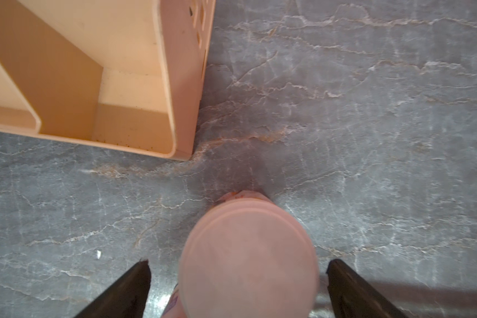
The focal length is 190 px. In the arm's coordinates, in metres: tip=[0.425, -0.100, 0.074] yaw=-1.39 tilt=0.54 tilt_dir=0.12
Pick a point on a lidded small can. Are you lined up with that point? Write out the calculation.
Lidded small can: pixel (248, 258)
Where the gripper would land: (238, 269)
Gap right in the image ≈ 0.004 m
Gap up in the image ≈ 0.009 m
Image right, in the arm's axes = (cos(yaw), sin(yaw)) = (cos(-1.39), sin(-1.39)) = (0.180, -0.984)
Image up, in the arm's axes = (-sin(yaw), cos(yaw)) = (0.984, 0.180)
Move = gap right * image right + gap up * image up = 0.004 * (0.180, -0.984) + 0.009 * (0.984, 0.180) = (0.010, -0.002) m
New position = tip + move = (0.425, -0.100) + (0.010, -0.002) = (0.435, -0.102) m
Length of the move = sqrt(0.010^2 + (-0.002)^2) = 0.010 m
Lined up (within 0.02 m)? 0.010 < 0.02, so yes
